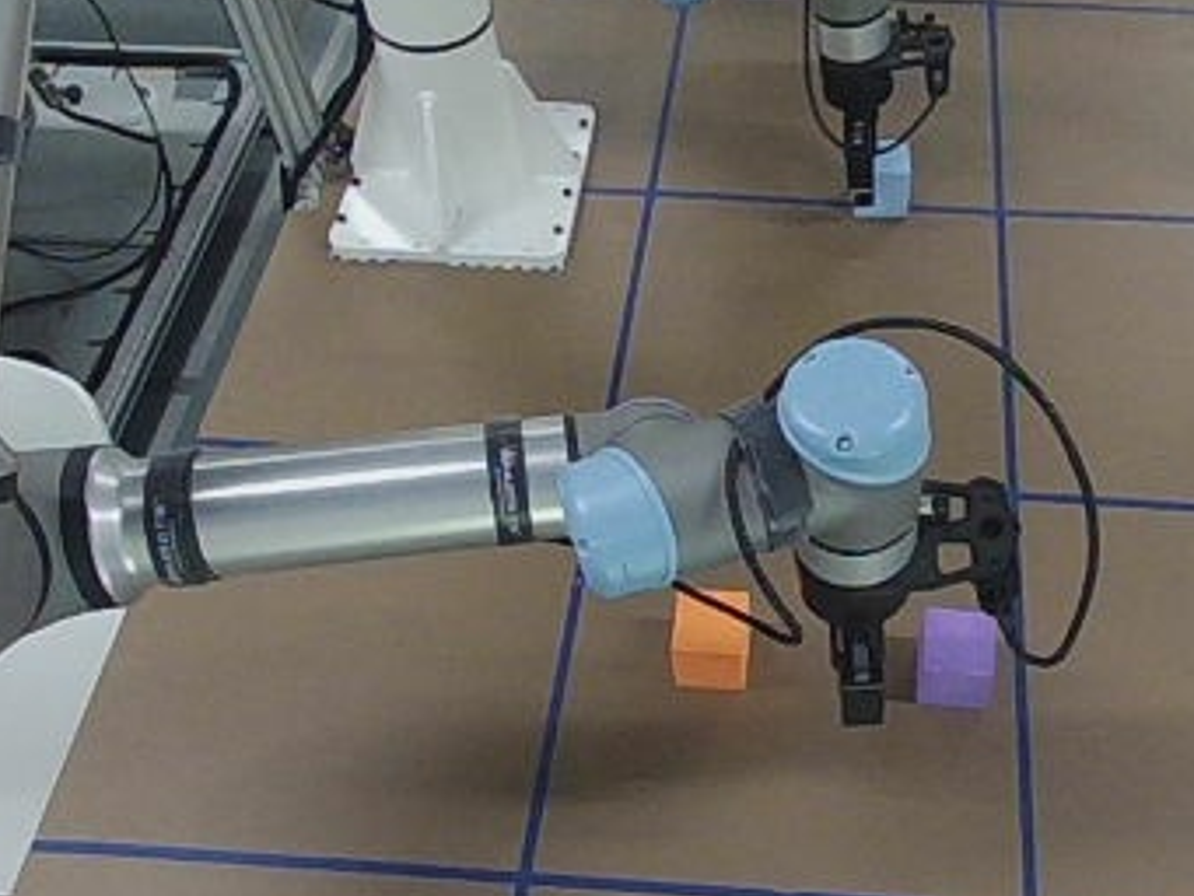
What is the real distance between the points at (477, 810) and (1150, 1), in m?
1.34
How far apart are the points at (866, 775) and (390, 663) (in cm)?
42.5
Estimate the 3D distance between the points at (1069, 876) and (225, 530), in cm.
67.8
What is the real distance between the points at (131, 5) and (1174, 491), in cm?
295.1
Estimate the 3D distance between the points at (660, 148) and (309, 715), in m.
0.78
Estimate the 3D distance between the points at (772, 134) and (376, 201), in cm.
46.5
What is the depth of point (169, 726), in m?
1.09
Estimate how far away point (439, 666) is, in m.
1.13
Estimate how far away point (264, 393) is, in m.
1.30
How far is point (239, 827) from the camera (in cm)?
104.4
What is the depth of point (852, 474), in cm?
64.5
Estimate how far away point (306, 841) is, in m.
1.04
